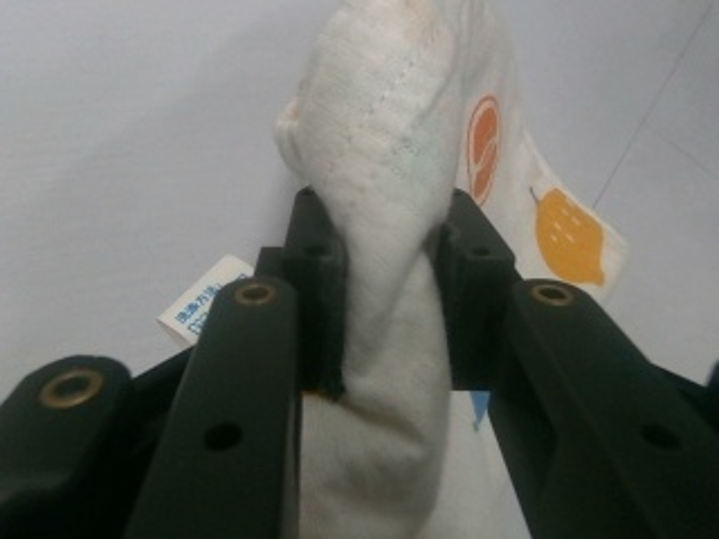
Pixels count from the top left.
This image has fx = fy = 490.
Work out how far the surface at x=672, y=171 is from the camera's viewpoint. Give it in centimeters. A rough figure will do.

20cm

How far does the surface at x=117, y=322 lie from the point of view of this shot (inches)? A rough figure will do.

5in

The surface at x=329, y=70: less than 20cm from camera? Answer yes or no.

yes

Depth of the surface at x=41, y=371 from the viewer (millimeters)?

62mm

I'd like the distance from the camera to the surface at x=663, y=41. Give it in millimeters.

235mm

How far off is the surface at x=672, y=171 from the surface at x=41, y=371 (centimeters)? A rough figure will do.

23cm

